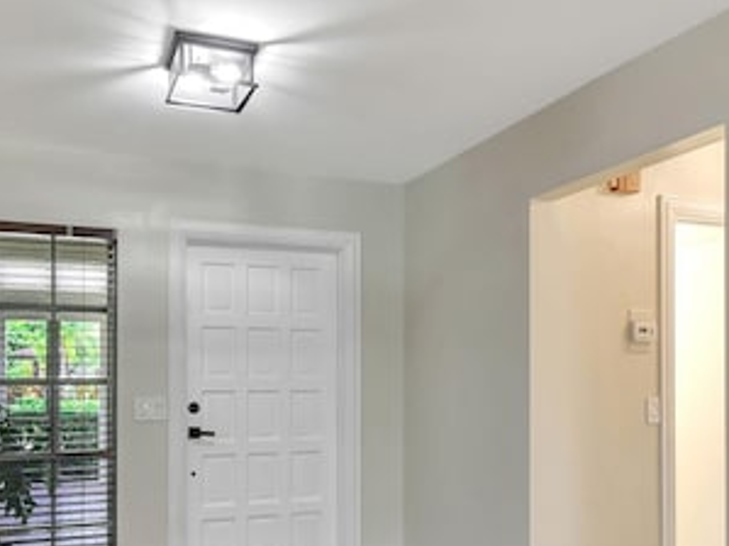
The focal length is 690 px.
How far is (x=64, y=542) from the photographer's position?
3.26 metres

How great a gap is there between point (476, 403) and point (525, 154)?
47.3 inches

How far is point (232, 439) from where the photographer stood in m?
3.77

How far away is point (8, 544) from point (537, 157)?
312 cm

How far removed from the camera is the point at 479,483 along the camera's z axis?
134 inches

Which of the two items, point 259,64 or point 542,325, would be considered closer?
point 259,64

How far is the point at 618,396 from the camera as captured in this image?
3283mm

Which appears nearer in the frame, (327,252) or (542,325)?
(542,325)

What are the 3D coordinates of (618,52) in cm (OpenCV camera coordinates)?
(88, -76, 265)

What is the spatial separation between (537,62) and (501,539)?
6.83 feet

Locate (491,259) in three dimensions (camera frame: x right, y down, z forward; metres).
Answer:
(0.61, -0.05, 3.47)

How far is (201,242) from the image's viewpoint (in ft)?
12.5

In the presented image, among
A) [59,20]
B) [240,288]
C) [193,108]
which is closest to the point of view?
[59,20]

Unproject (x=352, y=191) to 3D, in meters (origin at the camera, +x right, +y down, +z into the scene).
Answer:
(-0.09, -0.46, 4.18)

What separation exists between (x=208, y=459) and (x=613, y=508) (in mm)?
2083

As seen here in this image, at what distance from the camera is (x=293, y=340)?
3999mm

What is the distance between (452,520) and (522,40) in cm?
235

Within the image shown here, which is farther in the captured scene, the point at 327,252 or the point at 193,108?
the point at 327,252

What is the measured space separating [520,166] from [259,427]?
1.96 metres

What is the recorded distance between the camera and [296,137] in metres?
3.42

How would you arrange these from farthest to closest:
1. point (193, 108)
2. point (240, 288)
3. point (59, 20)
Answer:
point (240, 288)
point (193, 108)
point (59, 20)

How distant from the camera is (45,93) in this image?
2.83m

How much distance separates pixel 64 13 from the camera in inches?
87.5
